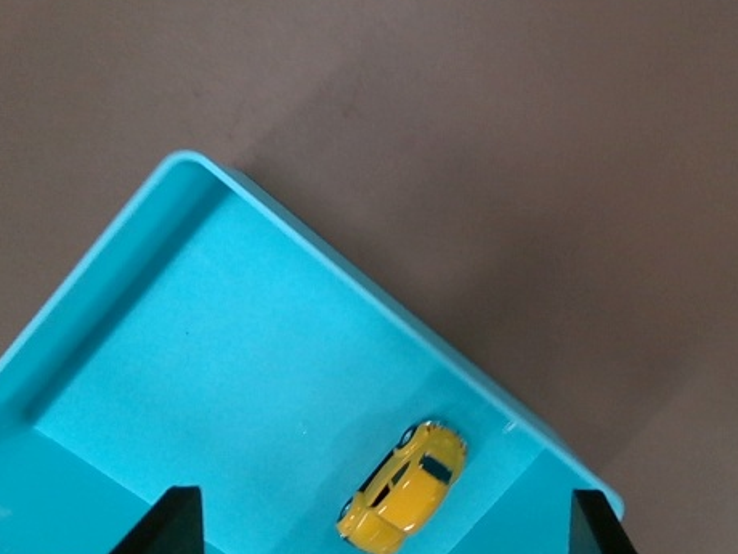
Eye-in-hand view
Depth of the surface at (x=533, y=317) from the viewer? That's 42.6 cm.
Depth of the bin seen at (x=101, y=341) from the viewer? Depth: 41.2 cm.
The surface at (x=344, y=24) is how far from the camera? About 37.9 cm from the camera.
which one is more distant the surface at (x=81, y=543) or the surface at (x=722, y=455) The surface at (x=722, y=455) is the farther one.
how far away is the surface at (x=642, y=437) from the camera in this shot That's 45.0 cm.
Is the surface at (x=446, y=219) less than 20 cm out from the lens? No.
Let me know the depth of the surface at (x=212, y=469). It's 43.9 cm away.
Can you estimate how far the surface at (x=446, y=219) is from the surface at (x=642, y=437)? I get 22.5 cm.
